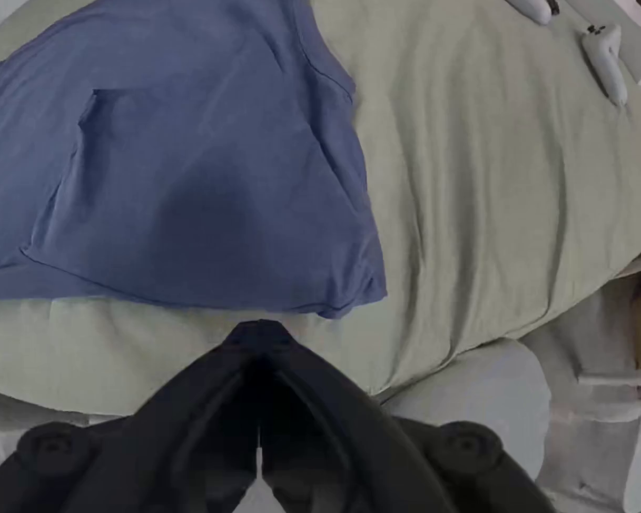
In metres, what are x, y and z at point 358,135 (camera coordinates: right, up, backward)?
(0.026, 0.074, -0.178)

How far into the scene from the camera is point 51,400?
0.469 feet

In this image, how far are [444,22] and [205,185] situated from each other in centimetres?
26.5

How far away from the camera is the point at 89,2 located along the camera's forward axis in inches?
10.57

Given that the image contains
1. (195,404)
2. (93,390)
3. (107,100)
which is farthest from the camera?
(107,100)

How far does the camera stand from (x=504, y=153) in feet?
0.573

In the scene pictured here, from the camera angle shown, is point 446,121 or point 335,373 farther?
point 446,121

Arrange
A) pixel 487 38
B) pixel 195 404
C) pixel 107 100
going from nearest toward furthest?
1. pixel 195 404
2. pixel 107 100
3. pixel 487 38

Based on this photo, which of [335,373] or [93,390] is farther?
[93,390]

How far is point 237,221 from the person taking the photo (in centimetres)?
16.6

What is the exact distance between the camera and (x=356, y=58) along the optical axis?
197 millimetres

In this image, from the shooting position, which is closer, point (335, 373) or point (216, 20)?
point (335, 373)

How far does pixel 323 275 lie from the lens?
6.26 inches

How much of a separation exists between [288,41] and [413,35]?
111 mm

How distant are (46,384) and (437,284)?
26.9 centimetres

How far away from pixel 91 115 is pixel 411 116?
25.5 cm

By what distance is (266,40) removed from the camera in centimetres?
19.3

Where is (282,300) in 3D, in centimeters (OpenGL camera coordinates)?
(-1.9, -2.3, -15.7)

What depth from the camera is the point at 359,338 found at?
0.152 meters

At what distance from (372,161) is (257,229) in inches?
3.13

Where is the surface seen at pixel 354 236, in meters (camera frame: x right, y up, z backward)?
(0.019, 0.011, -0.163)

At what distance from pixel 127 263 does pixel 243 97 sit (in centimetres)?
13.7

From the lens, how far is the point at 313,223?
16.6cm
